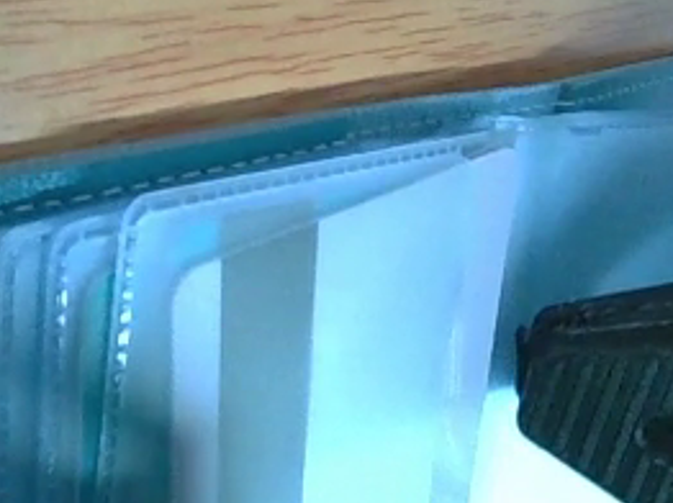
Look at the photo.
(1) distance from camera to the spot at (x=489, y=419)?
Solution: Somewhere near 14.0 cm.
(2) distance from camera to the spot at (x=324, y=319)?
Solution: Somewhere near 10.7 cm.
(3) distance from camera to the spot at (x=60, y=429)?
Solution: Somewhere near 8.4 cm.
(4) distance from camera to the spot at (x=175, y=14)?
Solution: Somewhere near 8.6 cm.
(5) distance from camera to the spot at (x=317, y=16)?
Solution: Somewhere near 10.1 cm.
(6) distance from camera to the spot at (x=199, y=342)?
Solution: Somewhere near 9.3 cm.
